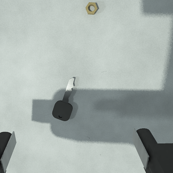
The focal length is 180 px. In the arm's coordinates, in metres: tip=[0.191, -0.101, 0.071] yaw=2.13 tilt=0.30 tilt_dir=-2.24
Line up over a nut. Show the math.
Nut: pixel (90, 4)
Going straight down, the gripper lands at: (77, 118)
Error right in the picture ≈ 0.015 m
Error up in the picture ≈ 0.111 m
Picture right, in the arm's axes = (cos(yaw), sin(yaw)) = (cos(2.13), sin(2.13)) = (-0.531, 0.848)
Picture up, in the arm's axes = (-sin(yaw), cos(yaw)) = (-0.848, -0.531)
Move = error right × picture right + error up × picture up = 0.015 × (-0.531, 0.848) + 0.111 × (-0.848, -0.531) = (-0.102, -0.046) m
Goal = tip + move = (0.191, -0.101) + (-0.102, -0.046) = (0.089, -0.147) m
Length of the move = √((-0.102)² + (-0.046)²) = 0.112 m
Lined up before the move (within 0.02 m)? 0.112 ≥ 0.02, so no
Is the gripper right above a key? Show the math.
Key: pixel (64, 104)
Going straight down, the gripper lands at: (77, 118)
Error right in the picture ≈ -0.012 m
Error up in the picture ≈ 0.016 m
Picture right, in the arm's axes = (cos(yaw), sin(yaw)) = (cos(2.13), sin(2.13)) = (-0.531, 0.848)
Picture up, in the arm's axes = (-sin(yaw), cos(yaw)) = (-0.848, -0.531)
Move = error right × picture right + error up × picture up = -0.012 × (-0.531, 0.848) + 0.016 × (-0.848, -0.531) = (-0.007, -0.019) m
Goal = tip + move = (0.191, -0.101) + (-0.007, -0.019) = (0.184, -0.120) m
Length of the move = √((-0.007)² + (-0.019)²) = 0.02025 m
Lined up (within 0.02 m)? 0.02025 ≥ 0.02, so no
